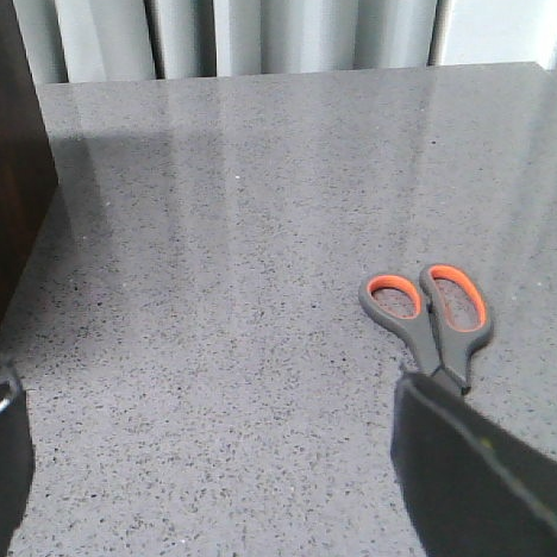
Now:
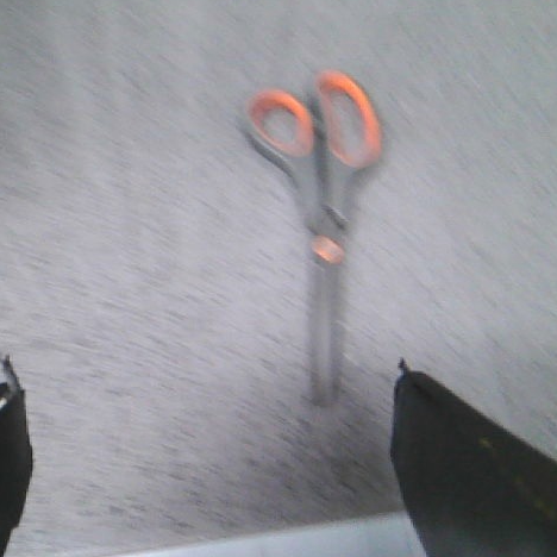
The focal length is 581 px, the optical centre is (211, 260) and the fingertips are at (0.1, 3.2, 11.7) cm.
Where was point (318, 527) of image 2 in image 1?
out of view
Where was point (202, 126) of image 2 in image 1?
[322, 299]
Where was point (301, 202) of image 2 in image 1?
[414, 359]
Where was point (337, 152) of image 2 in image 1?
[448, 322]
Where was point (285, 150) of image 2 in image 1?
[397, 315]
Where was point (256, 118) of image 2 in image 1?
[371, 294]
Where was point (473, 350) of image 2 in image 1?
out of view
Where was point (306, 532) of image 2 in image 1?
out of view
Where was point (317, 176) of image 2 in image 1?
[429, 339]
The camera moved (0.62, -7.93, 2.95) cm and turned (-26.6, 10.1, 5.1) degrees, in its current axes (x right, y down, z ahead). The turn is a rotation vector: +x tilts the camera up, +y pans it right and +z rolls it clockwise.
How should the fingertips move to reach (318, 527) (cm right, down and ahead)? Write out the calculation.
In image 1: out of view, so can't triangulate
Depth ~ 25.2 cm
Right of the camera = (x - centre x) * depth / focal length = (318 - 211) * 25.2 / 581 = 4.6 cm
Down from the camera = (y - centre y) * depth / focal length = (527 - 260) * 25.2 / 581 = 11.6 cm
From the fingertips = (right, down, depth) - fingertips = (4.6, 11.6, 25.2) - (0.1, 3.2, 11.7) = (4.5, 8.4, 13.5) cm
Between the fingers? no
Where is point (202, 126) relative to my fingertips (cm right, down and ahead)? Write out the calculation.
In image 1: (322, 299)
Lens distortion: small
Corrected for the turn = (322, 299) rotated by (26.6, -10.1, -5.1) degrees = (212, 11)
Shift in y = 11 - 126 = -115 px
Pixels from centre = 11 - 260 = -249 px
Depth = (focal length * move down - pixels from centre * move ahead) / shift = (581 * (-7.93) - (-249) * 2.95) / (-115) = (-4607.33 - (-734.55)) / (-115) = -3872.78 / (-115) = 33.7 cm
Right of the camera = (x - centre x) * depth / focal length = (202 - 211) * 33.7 / 581 = -0.5 cm
Down from the camera = (y - centre y) * depth / focal length = (126 - 260) * 33.7 / 581 = -7.8 cm
From the fingertips = (right, down, depth) - fingertips = (-0.5, -7.8, 33.7) - (0.1, 3.2, 11.7) = (-0.6, -11.0, 22.0) cm
Between the fingers? no
